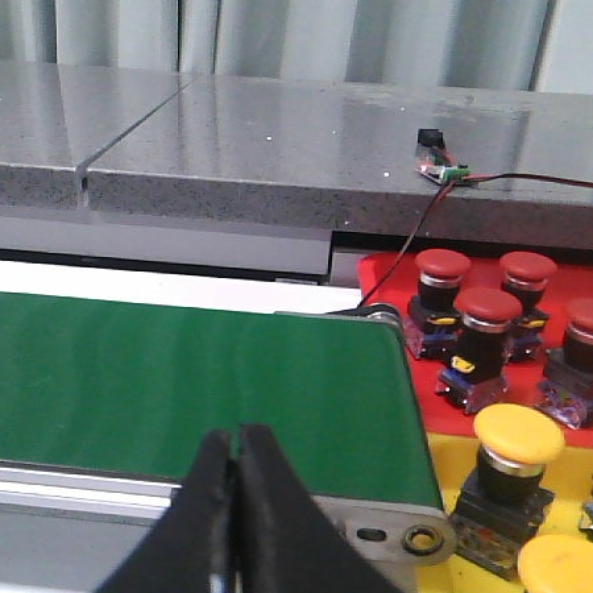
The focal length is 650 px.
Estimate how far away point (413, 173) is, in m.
0.588
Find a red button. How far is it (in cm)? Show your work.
Location: (486, 303)
Edge pixels: (455, 305), (519, 305)
Apparent size = 519 - 455 = 64 px
Physical size: about 3.8 cm
Distance = focal length * physical size / apparent size = 650 * 3.8 / 64 = 38.6 cm
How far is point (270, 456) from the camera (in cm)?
9.9
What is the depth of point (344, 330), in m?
0.382
